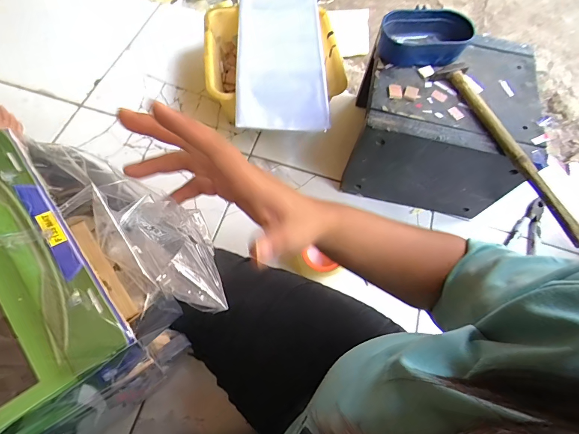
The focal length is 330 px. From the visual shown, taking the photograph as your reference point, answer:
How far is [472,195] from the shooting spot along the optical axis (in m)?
0.622

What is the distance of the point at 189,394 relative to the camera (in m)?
0.532

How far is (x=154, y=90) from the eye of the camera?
77.6 centimetres

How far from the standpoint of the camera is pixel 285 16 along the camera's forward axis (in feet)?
2.371

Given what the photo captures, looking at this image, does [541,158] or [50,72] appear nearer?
[541,158]

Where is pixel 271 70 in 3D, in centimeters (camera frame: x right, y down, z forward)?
(-3.5, -28.3, 64.4)

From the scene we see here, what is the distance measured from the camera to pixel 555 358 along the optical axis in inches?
6.78

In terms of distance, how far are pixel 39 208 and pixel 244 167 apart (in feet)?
0.362

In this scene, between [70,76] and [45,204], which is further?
[70,76]

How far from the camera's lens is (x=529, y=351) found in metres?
0.182

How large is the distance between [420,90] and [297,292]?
1.223 feet

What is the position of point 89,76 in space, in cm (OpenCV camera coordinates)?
(-47.4, -33.2, 79.1)

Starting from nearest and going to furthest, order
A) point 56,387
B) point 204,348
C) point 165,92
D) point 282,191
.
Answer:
point 56,387 < point 282,191 < point 204,348 < point 165,92

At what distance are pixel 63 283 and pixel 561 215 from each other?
554 mm

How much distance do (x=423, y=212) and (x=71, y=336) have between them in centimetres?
65.7

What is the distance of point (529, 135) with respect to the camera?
547 mm

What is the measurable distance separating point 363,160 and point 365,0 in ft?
2.549

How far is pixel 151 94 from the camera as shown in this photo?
0.774 meters

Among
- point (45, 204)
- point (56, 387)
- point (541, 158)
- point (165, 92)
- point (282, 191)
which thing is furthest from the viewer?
point (165, 92)

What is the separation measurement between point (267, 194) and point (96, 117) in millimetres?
687

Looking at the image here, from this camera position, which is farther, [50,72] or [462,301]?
[50,72]

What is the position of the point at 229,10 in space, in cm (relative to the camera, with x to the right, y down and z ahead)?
(-13.2, -45.4, 73.4)

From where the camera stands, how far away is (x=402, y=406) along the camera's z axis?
0.204 meters
